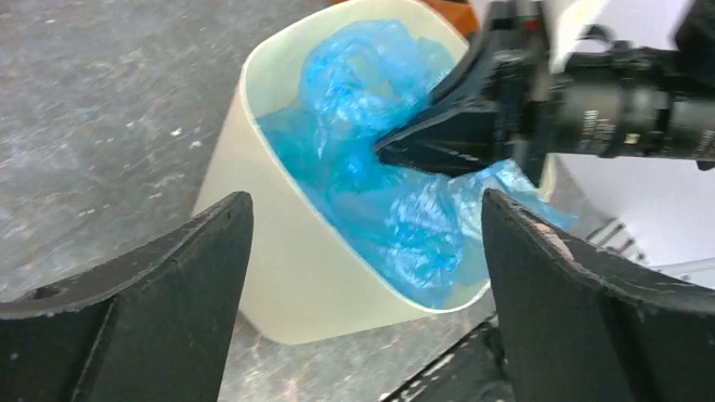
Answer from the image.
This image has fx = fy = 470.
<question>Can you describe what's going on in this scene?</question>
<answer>A black robotic arm with a gripper reaches into a cream-colored container holding crumpled, translucent blue plastic. The container rests on a speckled gray surface, with a pale white area at the upper right. Two dark gripper fingers frame the bottom corners of the view.</answer>
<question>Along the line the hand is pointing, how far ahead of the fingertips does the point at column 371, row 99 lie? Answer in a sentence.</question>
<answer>Depth-wise, along the approach, the point at column 371, row 99 lies in front of the fingers by 11.3cm.</answer>
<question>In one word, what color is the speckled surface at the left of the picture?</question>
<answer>Gray</answer>
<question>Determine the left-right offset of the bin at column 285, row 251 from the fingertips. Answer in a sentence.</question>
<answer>Taken left-right from the claw, the bin at column 285, row 251 is located 5.1cm left.</answer>
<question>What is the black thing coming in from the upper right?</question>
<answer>A robotic arm with a gripper</answer>
